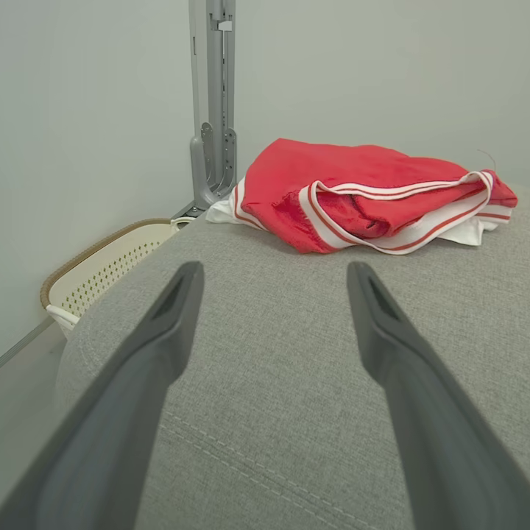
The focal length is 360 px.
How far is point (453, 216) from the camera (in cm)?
30.7
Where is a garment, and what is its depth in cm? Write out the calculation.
Location: (337, 197)
Opposite edges: (231, 191), (510, 212)
Span in pixels = sqrt((510 - 231)^2 + (212 - 191)^2) = 280 px
True span: about 26.4 cm
Distance = focal length * true span / span in pixels = 360 * 26.4 / 280 = 33.9 cm
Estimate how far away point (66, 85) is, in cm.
52.4
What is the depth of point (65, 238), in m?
0.605
